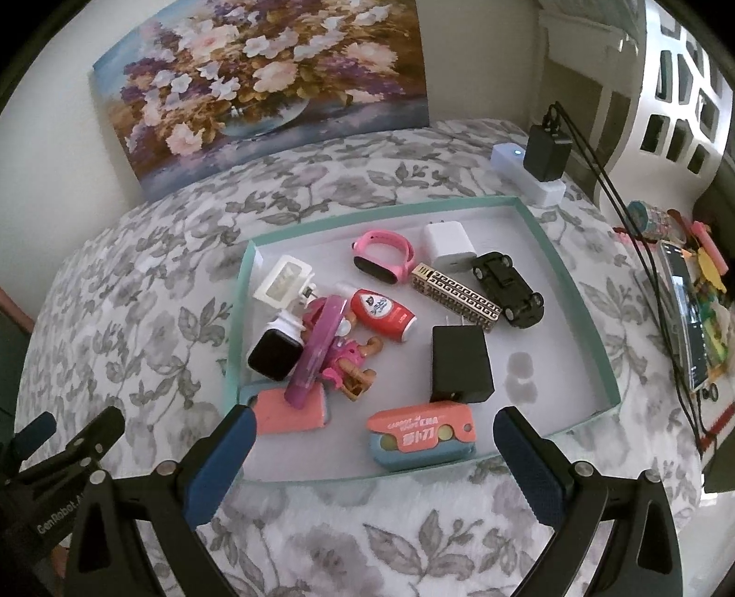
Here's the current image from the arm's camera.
Query: Tell me the distance from the viewpoint to the surface at (298, 227).
Result: 280 mm
Query: 170 mm — is the surface at (273, 249) closer than that to the camera? Reply YES or NO.
Result: NO
Query: Please estimate how far the surface at (334, 133) lies from the surface at (530, 524).
Result: 576 mm
Query: Compare the surface at (570, 378) with the surface at (205, 262): which one is closer to the camera?
Result: The surface at (570, 378)
